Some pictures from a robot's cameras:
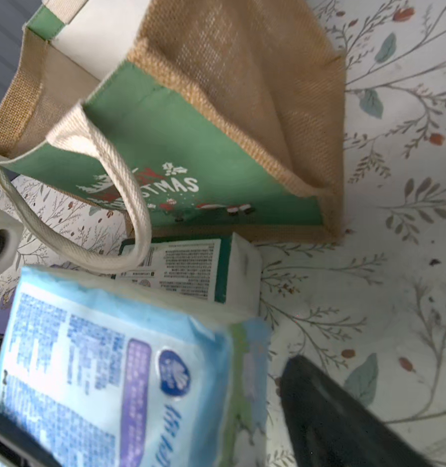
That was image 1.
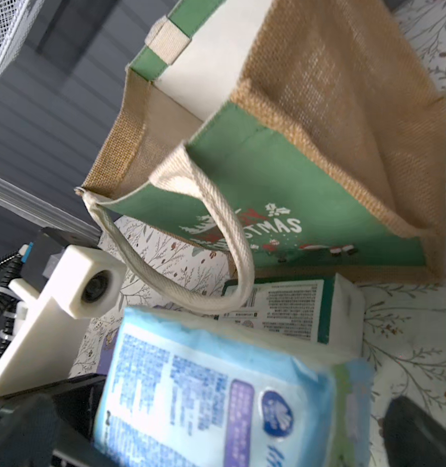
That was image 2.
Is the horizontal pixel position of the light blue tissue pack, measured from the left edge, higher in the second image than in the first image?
Yes.
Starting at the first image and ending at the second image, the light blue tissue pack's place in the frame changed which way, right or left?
Right.
